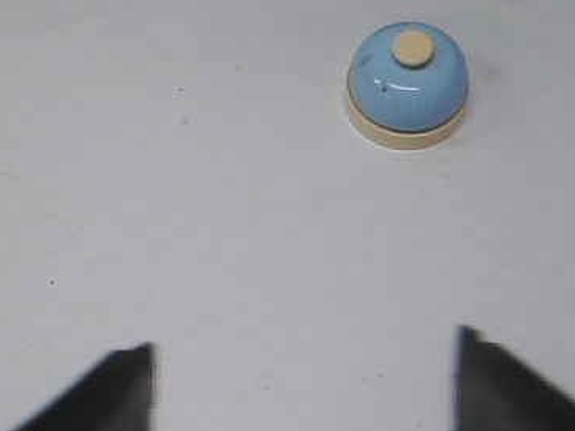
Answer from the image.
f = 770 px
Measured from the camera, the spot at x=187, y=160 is 392 millimeters away.
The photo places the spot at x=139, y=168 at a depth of 390 millimeters.
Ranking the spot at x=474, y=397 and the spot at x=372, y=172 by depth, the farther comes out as the spot at x=372, y=172.
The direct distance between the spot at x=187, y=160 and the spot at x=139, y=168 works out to 24 millimeters.
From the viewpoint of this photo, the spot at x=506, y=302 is 356 millimeters away.
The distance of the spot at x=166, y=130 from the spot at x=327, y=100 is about 85 millimeters.
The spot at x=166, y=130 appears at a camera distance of 400 millimeters.
